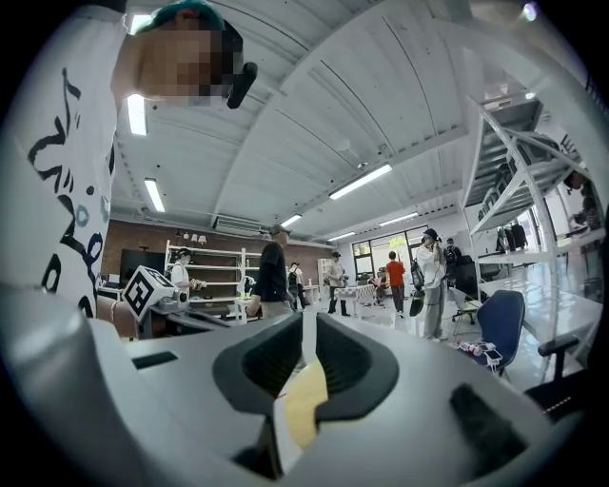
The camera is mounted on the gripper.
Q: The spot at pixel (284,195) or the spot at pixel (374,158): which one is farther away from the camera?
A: The spot at pixel (284,195).
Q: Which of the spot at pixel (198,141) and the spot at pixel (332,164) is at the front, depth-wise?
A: The spot at pixel (198,141).
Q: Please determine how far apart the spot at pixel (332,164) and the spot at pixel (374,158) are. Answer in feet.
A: 2.5 ft.
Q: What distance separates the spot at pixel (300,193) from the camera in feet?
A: 10.8 ft.
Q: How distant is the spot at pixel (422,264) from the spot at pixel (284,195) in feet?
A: 10.0 ft.
